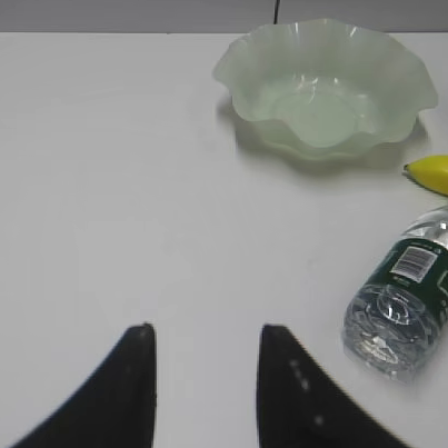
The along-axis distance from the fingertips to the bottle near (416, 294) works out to 21.5 cm.
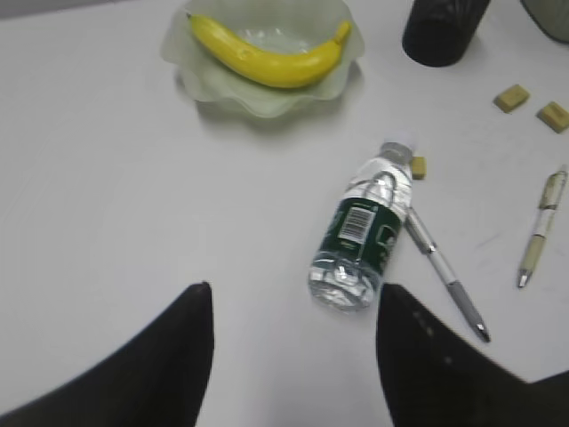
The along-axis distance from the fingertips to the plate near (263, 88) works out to 41.6 cm.
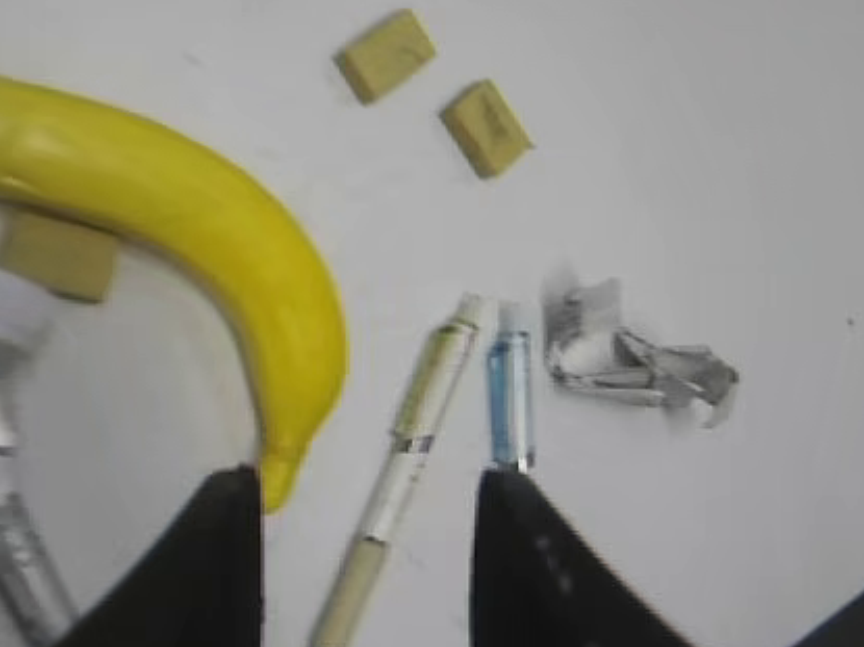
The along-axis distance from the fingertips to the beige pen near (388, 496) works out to 20.1 cm.
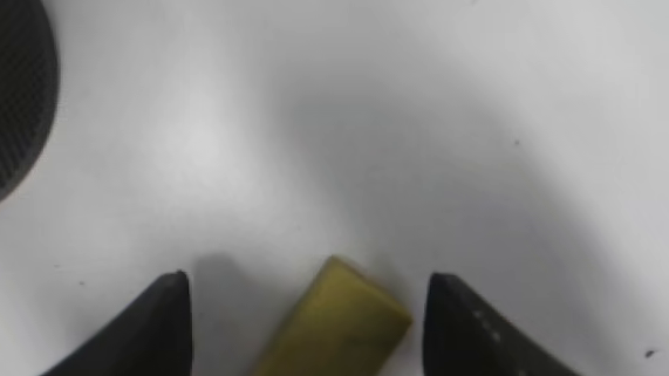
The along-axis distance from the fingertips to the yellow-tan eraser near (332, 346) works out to 0.7 cm.
